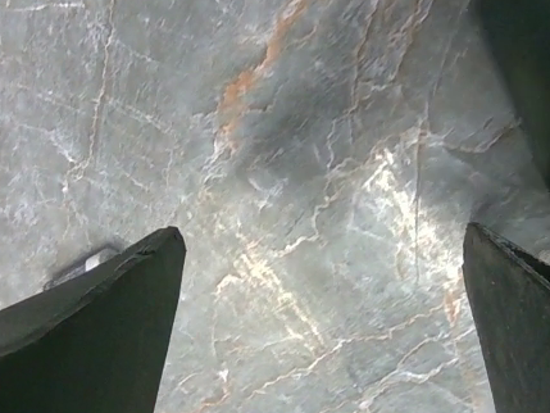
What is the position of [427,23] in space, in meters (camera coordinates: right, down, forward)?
(0.037, -0.045, 0.130)

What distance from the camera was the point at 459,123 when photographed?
13.7cm

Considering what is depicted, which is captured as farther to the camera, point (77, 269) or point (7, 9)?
point (77, 269)

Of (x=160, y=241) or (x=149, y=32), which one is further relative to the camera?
(x=149, y=32)

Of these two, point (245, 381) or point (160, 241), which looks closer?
point (160, 241)

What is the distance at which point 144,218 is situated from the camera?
0.648ft

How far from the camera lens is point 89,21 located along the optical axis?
17.1 cm

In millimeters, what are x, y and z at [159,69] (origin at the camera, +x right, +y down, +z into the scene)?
(-34, -41, 168)

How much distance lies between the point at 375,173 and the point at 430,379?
72 mm

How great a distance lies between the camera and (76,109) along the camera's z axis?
0.189 metres

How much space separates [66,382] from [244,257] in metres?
0.101

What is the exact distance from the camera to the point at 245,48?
153mm

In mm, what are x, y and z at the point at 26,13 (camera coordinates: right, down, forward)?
(-79, -62, 180)

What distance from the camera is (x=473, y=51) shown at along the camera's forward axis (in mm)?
128

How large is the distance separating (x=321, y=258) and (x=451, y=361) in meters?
0.051

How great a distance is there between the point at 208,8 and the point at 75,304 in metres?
0.092

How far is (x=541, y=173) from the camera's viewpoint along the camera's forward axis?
0.438ft

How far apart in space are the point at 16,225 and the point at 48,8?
9.2 cm

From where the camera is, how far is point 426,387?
7.02 inches

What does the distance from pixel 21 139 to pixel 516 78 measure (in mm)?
168

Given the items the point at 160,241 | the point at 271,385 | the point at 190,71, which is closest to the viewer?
the point at 160,241

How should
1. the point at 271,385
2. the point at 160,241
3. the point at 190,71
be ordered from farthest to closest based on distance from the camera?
1. the point at 271,385
2. the point at 190,71
3. the point at 160,241

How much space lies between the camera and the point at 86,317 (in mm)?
95
